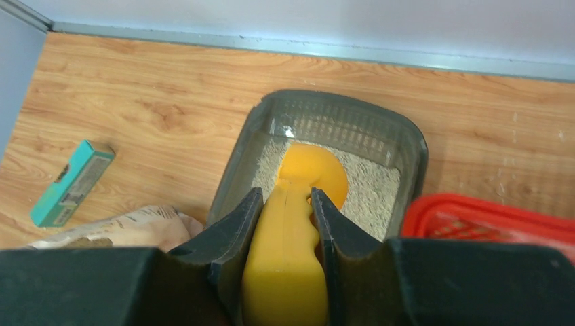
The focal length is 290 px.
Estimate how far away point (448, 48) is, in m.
0.43
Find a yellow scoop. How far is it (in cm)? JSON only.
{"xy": [284, 288], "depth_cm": 7.9}
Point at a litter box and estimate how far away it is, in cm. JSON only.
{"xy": [332, 120], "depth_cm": 39.9}
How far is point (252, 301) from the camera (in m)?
0.08
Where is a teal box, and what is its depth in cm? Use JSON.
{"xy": [64, 195], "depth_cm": 54.8}
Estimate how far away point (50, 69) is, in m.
0.69
